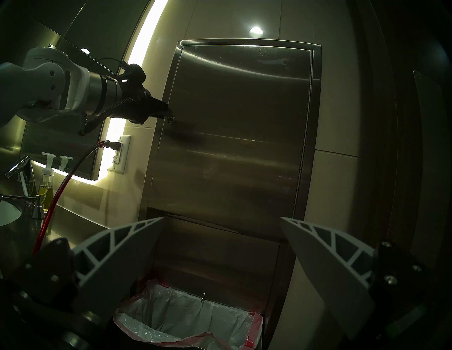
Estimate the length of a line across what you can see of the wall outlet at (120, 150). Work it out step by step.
Physical span ≈ 11.9 cm
Edge pixels: (115, 172), (125, 135)
Apparent span = √((125 - 115)² + (172 - 135)²) = 38 px
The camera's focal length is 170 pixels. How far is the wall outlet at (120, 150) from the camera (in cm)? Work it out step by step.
Distance = focal length · physical span / apparent span = 170 · 11.9 / 38 = 53.2 cm
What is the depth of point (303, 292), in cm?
40.3
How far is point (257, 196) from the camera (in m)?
0.420
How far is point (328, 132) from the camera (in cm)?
40.1
